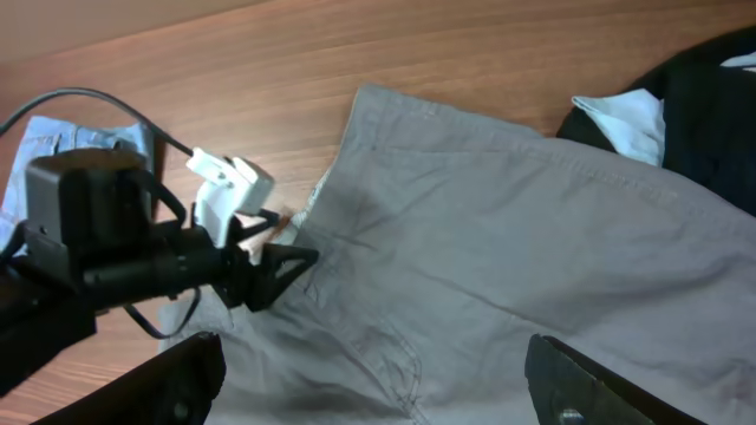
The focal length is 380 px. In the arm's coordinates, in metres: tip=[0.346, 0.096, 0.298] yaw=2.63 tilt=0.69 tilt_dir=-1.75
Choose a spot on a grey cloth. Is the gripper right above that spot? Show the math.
Grey cloth: pixel (508, 272)
Going straight down, the gripper lands at: (454, 310)
Offset right in the image ≈ 0.054 m
Offset up in the image ≈ 0.038 m
Image right, in the arm's axes = (cos(yaw), sin(yaw)) = (cos(2.63), sin(2.63)) = (-0.872, 0.490)
Image up, in the arm's axes = (-sin(yaw), cos(yaw)) = (-0.490, -0.872)
Move = offset right × image right + offset up × image up = 0.054 × (-0.872, 0.490) + 0.038 × (-0.490, -0.872) = (-0.066, -0.007) m
Goal = tip + move = (0.346, 0.096) + (-0.066, -0.007) = (0.280, 0.089) m
Length of the move = √((-0.066)² + (-0.007)²) = 0.066 m
Lined up (within 0.02 m)? 0.066 ≥ 0.02, so no
